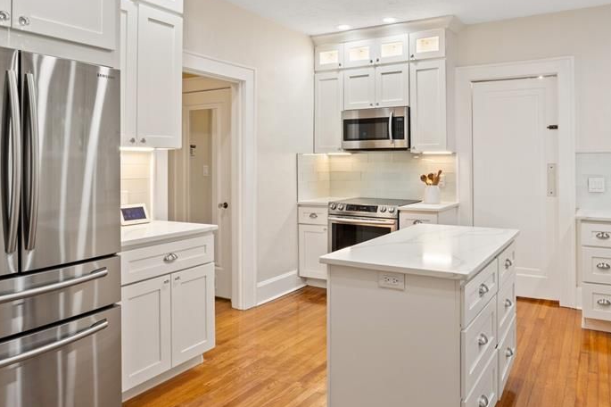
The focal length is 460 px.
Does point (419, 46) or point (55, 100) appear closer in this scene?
point (55, 100)

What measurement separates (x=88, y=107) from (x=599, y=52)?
159 inches

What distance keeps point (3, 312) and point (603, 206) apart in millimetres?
4264

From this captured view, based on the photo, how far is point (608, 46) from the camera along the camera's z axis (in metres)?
3.67

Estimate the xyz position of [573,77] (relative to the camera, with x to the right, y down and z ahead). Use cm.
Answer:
(246, -115, 383)

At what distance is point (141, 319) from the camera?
8.83 ft

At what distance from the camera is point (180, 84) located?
10.5 feet

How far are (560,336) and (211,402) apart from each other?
254 cm

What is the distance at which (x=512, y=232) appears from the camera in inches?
102

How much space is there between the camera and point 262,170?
437cm

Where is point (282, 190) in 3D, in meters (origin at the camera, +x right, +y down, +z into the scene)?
(-0.22, -0.14, 4.65)

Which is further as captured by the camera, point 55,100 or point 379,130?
point 379,130

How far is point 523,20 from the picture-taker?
13.3ft

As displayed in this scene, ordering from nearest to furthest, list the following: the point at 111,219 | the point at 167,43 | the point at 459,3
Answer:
the point at 111,219 → the point at 167,43 → the point at 459,3

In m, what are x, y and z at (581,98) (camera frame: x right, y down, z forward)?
(2.52, -0.95, 3.83)

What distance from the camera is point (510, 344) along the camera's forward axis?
8.64 ft

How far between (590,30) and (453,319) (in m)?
3.43

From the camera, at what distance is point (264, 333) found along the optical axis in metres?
3.70

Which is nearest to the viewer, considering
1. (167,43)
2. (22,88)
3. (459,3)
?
(22,88)

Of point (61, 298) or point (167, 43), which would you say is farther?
point (167, 43)

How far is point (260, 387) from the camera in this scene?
9.32 feet

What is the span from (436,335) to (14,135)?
187 cm

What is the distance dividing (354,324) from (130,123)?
72.7 inches
